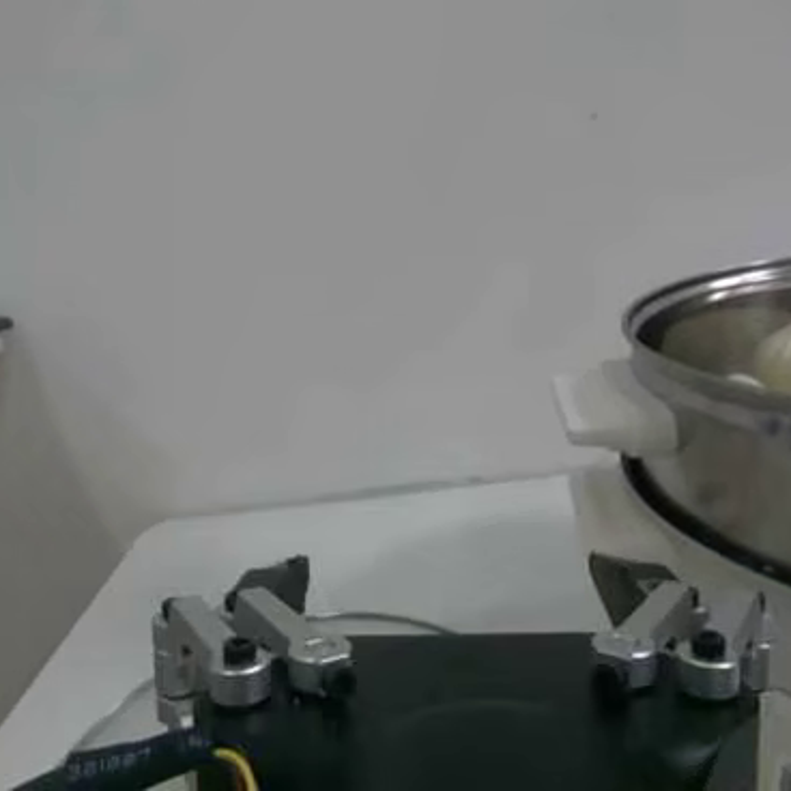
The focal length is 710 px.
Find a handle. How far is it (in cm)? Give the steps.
Location: (615, 418)
Edge pixels: (566, 430), (658, 400)
Apparent span = sqrt((658 - 566)^2 + (430 - 400)^2) = 97 px
Actual span: about 4.1 cm
Depth = focal length * actual span / apparent span = 710 * 4.1 / 97 = 30.0 cm
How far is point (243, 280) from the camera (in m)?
0.644
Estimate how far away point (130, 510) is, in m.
0.725
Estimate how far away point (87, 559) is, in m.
0.746
